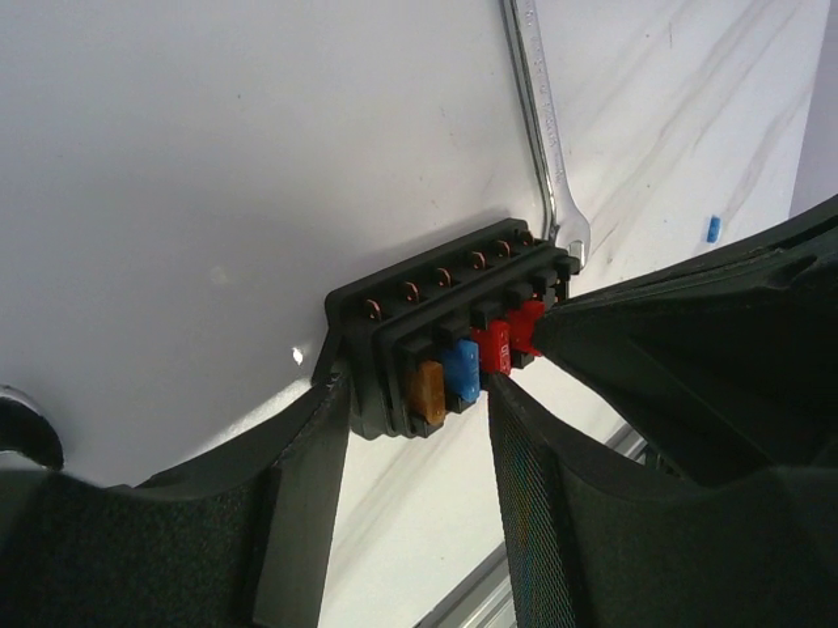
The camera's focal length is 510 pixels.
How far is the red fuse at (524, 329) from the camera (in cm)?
17.7
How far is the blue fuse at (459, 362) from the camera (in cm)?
16.1
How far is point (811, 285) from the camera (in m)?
0.09
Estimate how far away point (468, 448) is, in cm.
22.7
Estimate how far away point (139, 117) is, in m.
0.11
